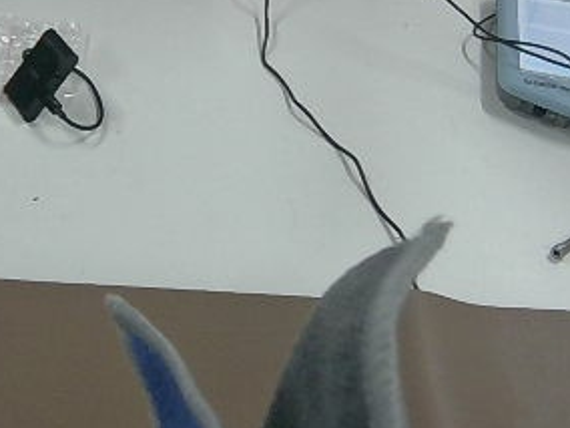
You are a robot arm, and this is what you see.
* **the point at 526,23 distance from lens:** 97.0 centimeters
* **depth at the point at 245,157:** 81.5 centimeters
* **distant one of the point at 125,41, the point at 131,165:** The point at 125,41
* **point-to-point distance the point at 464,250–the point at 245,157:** 20.1 centimeters
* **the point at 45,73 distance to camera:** 79.8 centimeters
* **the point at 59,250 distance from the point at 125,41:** 28.0 centimeters
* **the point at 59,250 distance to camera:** 71.2 centimeters
